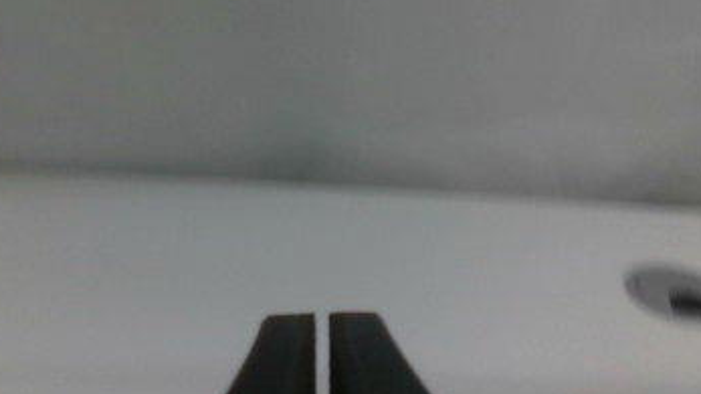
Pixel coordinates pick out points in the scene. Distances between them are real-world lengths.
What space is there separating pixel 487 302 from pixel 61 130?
0.297 metres

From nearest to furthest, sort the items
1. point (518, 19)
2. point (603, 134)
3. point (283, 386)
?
point (283, 386) < point (518, 19) < point (603, 134)

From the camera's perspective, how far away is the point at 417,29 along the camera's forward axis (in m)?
0.590

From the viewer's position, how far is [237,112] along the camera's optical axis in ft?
1.978

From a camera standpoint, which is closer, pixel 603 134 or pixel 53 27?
pixel 53 27

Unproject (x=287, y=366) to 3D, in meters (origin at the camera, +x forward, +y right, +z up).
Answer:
(0.099, -0.007, -0.018)

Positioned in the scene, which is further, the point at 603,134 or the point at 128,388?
the point at 603,134

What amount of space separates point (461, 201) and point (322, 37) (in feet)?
0.474

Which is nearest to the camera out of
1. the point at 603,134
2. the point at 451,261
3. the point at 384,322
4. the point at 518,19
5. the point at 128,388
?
the point at 128,388

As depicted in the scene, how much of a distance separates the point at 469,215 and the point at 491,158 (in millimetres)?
59

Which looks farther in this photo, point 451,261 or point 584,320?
point 451,261

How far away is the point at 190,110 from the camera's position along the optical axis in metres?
0.598

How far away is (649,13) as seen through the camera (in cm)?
60.7

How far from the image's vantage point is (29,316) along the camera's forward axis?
0.469m

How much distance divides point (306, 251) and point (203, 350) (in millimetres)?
109

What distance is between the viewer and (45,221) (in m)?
0.554

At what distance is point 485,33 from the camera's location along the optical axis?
59.8 centimetres

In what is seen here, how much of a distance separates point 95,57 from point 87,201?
0.092 m

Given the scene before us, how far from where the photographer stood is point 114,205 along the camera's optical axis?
57.6cm

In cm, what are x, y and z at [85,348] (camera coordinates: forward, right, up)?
(44.9, -13.0, -7.4)

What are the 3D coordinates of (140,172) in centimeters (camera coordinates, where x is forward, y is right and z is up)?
(61.6, -14.3, 1.6)

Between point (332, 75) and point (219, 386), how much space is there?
240 mm

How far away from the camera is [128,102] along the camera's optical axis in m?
0.591
